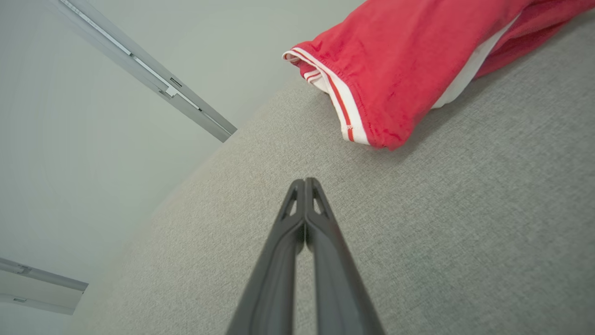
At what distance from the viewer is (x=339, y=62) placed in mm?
217

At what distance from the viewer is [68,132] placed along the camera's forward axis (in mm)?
658

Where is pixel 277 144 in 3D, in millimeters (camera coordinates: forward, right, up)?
(301, -26, 30)

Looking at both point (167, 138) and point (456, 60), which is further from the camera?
point (167, 138)

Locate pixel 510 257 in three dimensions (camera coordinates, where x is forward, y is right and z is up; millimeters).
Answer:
(113, 109, -46)

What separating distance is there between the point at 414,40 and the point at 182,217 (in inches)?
14.94

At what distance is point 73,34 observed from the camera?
53.8cm

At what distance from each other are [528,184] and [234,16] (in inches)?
28.11

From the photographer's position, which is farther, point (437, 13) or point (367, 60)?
point (367, 60)

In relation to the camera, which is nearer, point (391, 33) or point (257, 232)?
point (391, 33)

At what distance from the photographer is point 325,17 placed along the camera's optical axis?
669 millimetres

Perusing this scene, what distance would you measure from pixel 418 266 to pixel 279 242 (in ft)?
0.35

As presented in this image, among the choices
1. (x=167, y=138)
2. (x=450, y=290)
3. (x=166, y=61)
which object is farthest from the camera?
(x=167, y=138)

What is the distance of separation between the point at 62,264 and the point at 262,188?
1223 millimetres

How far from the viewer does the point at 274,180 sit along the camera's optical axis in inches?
10.28

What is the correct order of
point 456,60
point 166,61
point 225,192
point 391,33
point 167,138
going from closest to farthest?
1. point 456,60
2. point 391,33
3. point 225,192
4. point 166,61
5. point 167,138

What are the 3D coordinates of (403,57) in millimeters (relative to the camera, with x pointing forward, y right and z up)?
(168, 78, 81)

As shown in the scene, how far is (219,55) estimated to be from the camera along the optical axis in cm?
66.4

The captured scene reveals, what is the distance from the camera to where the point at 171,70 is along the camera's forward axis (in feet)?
2.15

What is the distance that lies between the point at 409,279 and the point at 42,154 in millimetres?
1010

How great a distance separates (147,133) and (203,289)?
0.67 meters

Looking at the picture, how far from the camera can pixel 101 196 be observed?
0.81 meters

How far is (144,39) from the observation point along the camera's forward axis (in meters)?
0.60
